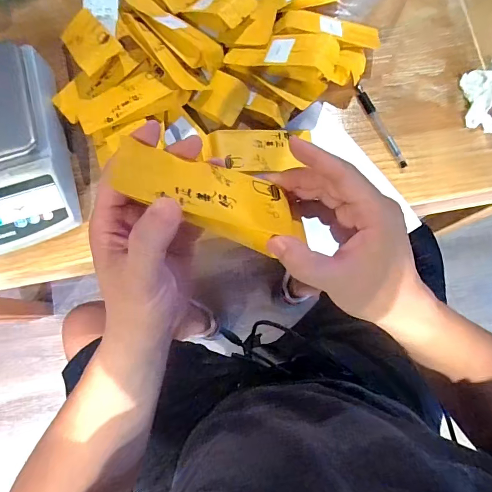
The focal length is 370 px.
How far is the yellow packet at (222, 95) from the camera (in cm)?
46.9
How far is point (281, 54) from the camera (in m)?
0.449
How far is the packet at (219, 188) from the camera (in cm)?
25.3
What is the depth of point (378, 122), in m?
0.480
